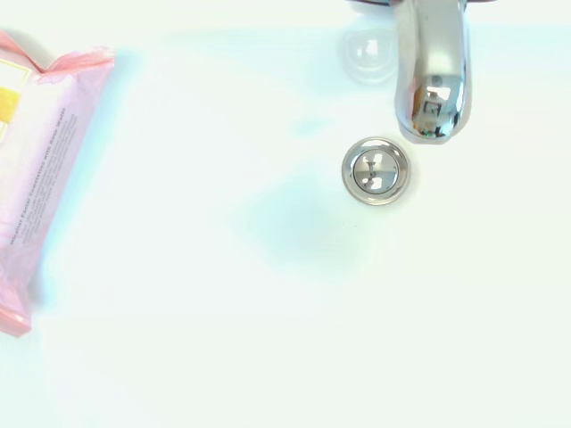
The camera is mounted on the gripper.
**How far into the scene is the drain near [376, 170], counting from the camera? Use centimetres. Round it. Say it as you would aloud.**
thirty-eight centimetres

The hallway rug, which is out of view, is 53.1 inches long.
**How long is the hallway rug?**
53.1 inches

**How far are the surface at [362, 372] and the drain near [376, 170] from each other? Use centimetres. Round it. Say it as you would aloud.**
fourteen centimetres

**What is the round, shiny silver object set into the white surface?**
It looks like a metal sink drain.

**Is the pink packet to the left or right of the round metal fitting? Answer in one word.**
Left

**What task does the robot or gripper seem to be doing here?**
possibly handling a pink packet

